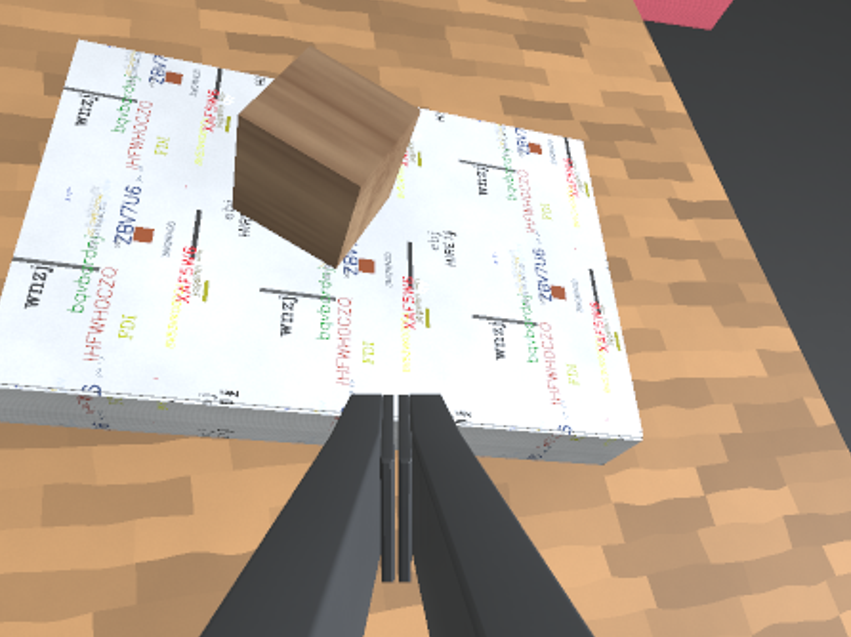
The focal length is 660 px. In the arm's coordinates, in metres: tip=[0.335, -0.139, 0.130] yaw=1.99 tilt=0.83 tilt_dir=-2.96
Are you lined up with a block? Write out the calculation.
Block: at (319, 155)
Spot straight below the gripper: (312, 560)
Offset right in the image ≈ -0.016 m
Offset up in the image ≈ 0.108 m
Image right, in the arm's axes = (cos(yaw), sin(yaw)) = (cos(1.99), sin(1.99)) = (-0.407, 0.913)
Image up, in the arm's axes = (-sin(yaw), cos(yaw)) = (-0.913, -0.407)
Move = offset right × image right + offset up × image up = -0.016 × (-0.407, 0.913) + 0.108 × (-0.913, -0.407) = (-0.092, -0.059) m
New position = tip + move = (0.335, -0.139) + (-0.092, -0.059) = (0.243, -0.198) m
Length of the move = √((-0.092)² + (-0.059)²) = 0.109 m
Lined up (within 0.02 m)? 0.109 ≥ 0.02, so no
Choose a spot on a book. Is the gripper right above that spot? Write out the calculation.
Book: at (285, 327)
Spot straight below the gripper: (312, 560)
Offset right in the image ≈ -0.018 m
Offset up in the image ≈ 0.072 m
Image right, in the arm's axes = (cos(yaw), sin(yaw)) = (cos(1.99), sin(1.99)) = (-0.407, 0.913)
Image up, in the arm's axes = (-sin(yaw), cos(yaw)) = (-0.913, -0.407)
Move = offset right × image right + offset up × image up = -0.018 × (-0.407, 0.913) + 0.072 × (-0.913, -0.407) = (-0.058, -0.046) m
New position = tip + move = (0.335, -0.139) + (-0.058, -0.046) = (0.277, -0.185) m
Length of the move = √((-0.058)² + (-0.046)²) = 0.074 m
Lined up (within 0.02 m)? 0.074 ≥ 0.02, so no
